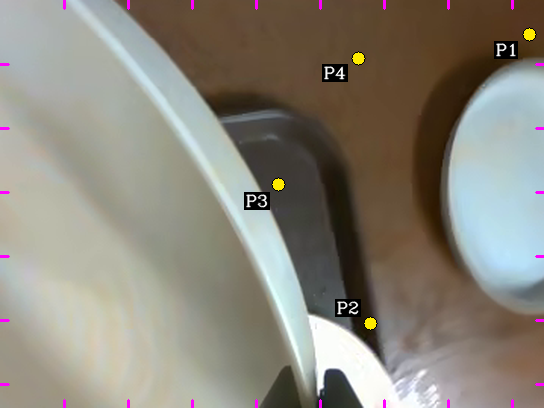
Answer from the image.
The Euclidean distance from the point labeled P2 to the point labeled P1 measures 277 millimetres.
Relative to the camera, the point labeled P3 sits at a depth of 311 millimetres.
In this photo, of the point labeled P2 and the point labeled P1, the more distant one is the point labeled P1.
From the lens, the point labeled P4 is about 337 millimetres away.
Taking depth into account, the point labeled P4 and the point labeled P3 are 107 millimetres apart.
